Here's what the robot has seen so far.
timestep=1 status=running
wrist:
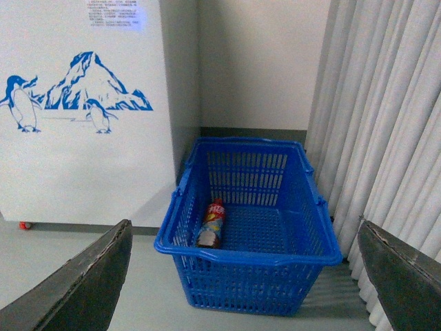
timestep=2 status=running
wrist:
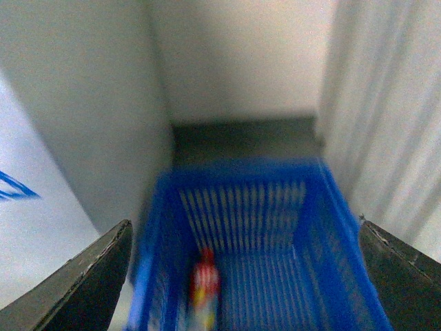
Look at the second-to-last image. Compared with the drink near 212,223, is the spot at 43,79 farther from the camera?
No.

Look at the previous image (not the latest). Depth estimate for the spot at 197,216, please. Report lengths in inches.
Approx. 30.5 in.

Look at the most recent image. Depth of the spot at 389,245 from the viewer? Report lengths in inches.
Approx. 3.3 in.

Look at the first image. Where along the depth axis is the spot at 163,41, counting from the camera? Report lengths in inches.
Approx. 20.8 in.

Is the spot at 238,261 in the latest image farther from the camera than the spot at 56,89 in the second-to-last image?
Yes.

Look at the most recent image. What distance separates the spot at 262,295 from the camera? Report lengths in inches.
Approx. 23.5 in.

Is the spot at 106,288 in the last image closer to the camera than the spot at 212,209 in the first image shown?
Yes.

